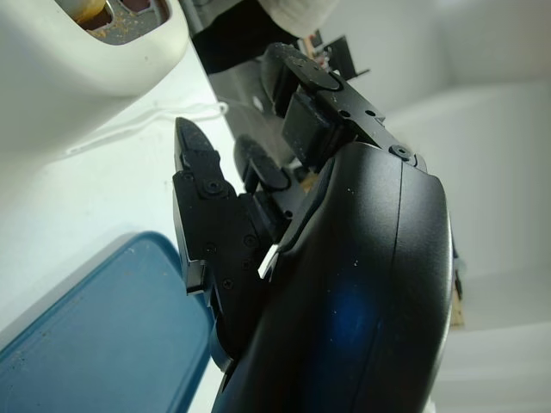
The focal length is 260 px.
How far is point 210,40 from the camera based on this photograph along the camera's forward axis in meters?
1.054

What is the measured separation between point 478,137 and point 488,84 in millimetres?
534

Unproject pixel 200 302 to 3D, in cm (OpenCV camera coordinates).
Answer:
(-8.1, 12.4, 32.0)

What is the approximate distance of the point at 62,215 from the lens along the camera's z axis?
212 mm

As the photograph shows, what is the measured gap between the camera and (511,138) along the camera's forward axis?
2.615m

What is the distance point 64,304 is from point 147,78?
182 mm

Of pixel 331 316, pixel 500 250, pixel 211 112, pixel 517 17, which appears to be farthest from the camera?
pixel 500 250

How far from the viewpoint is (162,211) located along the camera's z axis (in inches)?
12.28

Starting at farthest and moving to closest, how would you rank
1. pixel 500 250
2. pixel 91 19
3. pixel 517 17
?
pixel 500 250
pixel 517 17
pixel 91 19

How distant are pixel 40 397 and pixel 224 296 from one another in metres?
0.195

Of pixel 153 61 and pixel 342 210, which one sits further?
pixel 153 61

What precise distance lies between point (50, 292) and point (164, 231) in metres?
0.126

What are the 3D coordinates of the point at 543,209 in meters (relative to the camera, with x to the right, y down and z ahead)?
(2.925, 0.078, 2.639)

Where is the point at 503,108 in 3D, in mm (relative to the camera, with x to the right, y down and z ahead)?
(2423, -953, 2587)

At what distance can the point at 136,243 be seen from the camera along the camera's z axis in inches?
10.28

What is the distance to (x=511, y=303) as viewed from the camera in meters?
2.738

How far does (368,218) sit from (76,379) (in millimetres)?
242

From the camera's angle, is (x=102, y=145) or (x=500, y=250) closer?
(x=102, y=145)

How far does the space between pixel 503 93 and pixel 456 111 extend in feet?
1.463

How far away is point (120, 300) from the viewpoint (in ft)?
0.762

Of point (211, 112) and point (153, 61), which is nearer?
point (153, 61)

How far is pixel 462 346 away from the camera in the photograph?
2780 mm

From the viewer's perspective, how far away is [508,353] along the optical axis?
2.627 metres
